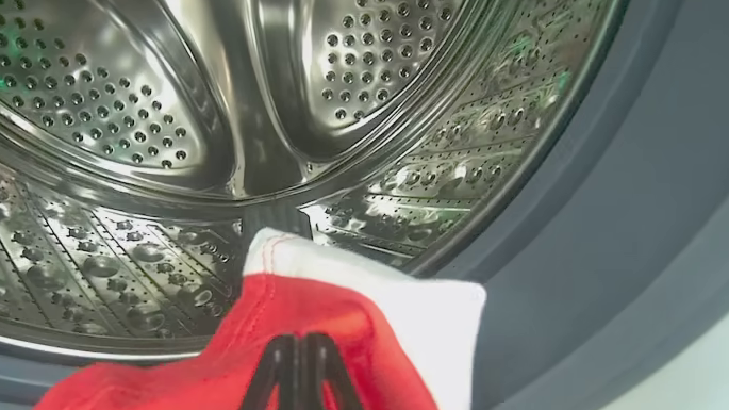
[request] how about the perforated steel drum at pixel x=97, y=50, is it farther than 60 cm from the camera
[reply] no
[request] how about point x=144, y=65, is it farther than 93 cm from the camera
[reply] no
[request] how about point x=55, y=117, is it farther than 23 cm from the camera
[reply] yes
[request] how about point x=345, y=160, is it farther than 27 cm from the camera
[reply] yes
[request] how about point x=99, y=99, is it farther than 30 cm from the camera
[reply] yes
